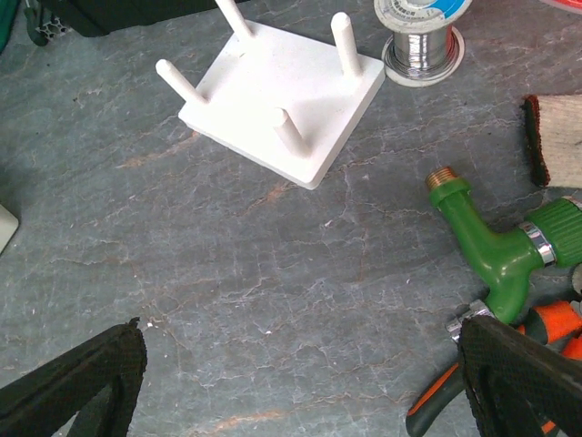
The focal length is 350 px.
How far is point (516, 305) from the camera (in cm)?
20.7
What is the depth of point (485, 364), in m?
0.081
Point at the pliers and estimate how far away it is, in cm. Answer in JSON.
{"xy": [548, 323], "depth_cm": 19.9}
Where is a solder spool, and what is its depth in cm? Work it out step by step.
Pixel: (423, 52)
Endpoints: (386, 43), (464, 43)
Span in pixels = 464 − 386 = 78 px
True span ≈ 6.2 cm
Distance from the camera = focal length × true span / span in pixels = 350 × 6.2 / 78 = 27.8 cm
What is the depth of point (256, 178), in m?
0.309
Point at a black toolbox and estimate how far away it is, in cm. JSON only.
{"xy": [92, 17], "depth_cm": 40.2}
